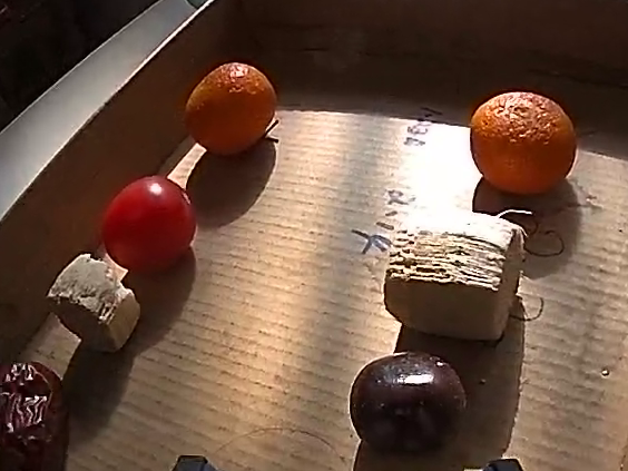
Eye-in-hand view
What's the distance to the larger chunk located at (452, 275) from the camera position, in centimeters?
From the lens, the larger chunk located at (452, 275) is about 16.2 cm away.
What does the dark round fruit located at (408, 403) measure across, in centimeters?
The physical width of the dark round fruit located at (408, 403) comes out to 2.7 cm.
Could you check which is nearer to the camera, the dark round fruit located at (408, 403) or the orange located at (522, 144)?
For the dark round fruit located at (408, 403) versus the orange located at (522, 144), closer to the camera is the dark round fruit.
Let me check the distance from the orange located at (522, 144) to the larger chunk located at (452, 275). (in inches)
The orange located at (522, 144) and the larger chunk located at (452, 275) are 2.2 in apart.
